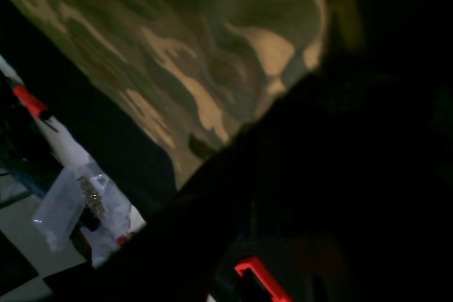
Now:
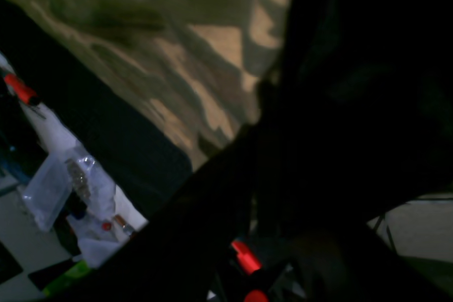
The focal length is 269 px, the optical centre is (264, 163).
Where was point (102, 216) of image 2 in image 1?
[117, 232]
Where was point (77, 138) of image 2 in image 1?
[89, 154]
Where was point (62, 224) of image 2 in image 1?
[77, 234]
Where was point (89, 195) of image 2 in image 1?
[103, 211]
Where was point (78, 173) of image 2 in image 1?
[91, 191]
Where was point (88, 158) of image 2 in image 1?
[102, 176]
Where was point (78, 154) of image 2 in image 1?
[91, 171]
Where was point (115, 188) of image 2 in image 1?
[130, 207]
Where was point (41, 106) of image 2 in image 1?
[53, 119]
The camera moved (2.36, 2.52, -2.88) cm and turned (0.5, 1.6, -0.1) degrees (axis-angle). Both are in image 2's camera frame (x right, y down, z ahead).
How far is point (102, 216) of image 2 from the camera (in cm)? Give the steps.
In image 1: (117, 232)
Lens distortion: small
Corrected for the turn = (117, 232) rotated by (-0.5, -1.6, 0.1) degrees = (107, 235)
Shift in y = 235 − 216 = 19 px
Pixels from centre = 235 − 163 = 72 px
Depth = (focal length × move down − pixels from centre × move ahead) / shift = (269 × 2.52 − 72 × (-2.88)) / 19 = (677.88 − (-207.36)) / 19 = 885.24 / 19 = 46.6 cm
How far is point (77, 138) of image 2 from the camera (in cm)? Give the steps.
In image 1: (89, 154)
Lens distortion: small
Corrected for the turn = (89, 154) rotated by (-0.5, -1.6, 0.1) degrees = (78, 156)
Shift in y = 156 − 138 = 18 px
Pixels from centre = 156 − 163 = -7 px
Depth = (focal length × move down − pixels from centre × move ahead) / shift = (269 × 2.52 − (-7) × (-2.88)) / 18 = (677.88 − 20.16) / 18 = 657.72 / 18 = 36.5 cm
